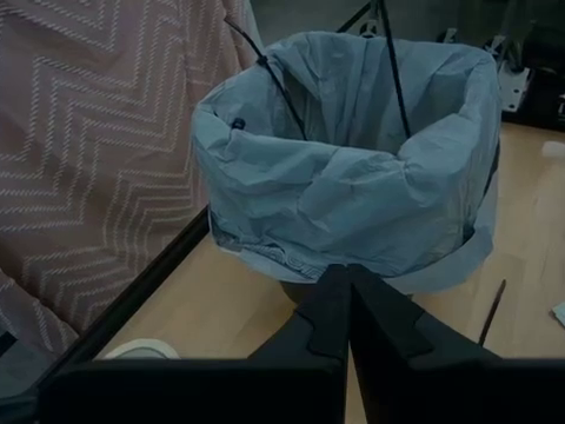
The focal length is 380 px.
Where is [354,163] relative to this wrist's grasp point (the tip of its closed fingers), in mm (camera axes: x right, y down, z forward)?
(20, -47, 98)

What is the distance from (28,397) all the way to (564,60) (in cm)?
76.2

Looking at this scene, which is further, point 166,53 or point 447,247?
point 166,53

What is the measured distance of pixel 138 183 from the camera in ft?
3.886

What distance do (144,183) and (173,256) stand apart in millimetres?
766

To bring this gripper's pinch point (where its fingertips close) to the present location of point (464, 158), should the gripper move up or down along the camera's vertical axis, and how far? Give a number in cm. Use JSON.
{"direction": "up", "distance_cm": 4.9}

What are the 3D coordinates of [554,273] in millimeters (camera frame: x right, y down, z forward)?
(310, 70, 404)

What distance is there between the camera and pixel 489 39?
2323mm

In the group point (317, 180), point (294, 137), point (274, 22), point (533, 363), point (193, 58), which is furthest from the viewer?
point (274, 22)

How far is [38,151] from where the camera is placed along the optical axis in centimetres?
92.6

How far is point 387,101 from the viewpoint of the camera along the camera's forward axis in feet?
1.202

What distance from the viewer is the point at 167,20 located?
1.116 meters

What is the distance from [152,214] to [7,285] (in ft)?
1.442

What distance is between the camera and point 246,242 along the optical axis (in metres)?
0.326

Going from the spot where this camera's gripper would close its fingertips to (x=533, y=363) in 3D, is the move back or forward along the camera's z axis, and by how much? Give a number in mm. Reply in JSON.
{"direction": "back", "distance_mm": 74}

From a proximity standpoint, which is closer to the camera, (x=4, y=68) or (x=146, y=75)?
(x=4, y=68)

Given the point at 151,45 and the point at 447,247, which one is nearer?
the point at 447,247

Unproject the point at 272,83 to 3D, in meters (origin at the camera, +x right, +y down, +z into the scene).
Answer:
(-0.008, -0.112, 0.333)

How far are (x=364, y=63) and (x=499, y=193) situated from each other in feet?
0.952

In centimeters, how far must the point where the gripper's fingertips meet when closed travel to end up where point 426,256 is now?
15.9

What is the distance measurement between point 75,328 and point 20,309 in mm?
189

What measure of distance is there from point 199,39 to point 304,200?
1169 mm

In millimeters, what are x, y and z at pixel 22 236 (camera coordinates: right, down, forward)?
(-589, 55, 918)

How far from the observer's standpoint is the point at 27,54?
0.864 metres

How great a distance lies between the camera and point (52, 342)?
106.2cm

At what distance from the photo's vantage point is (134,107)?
111.7 cm

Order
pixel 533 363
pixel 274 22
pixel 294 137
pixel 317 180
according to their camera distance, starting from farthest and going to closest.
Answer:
pixel 274 22 > pixel 294 137 > pixel 317 180 > pixel 533 363
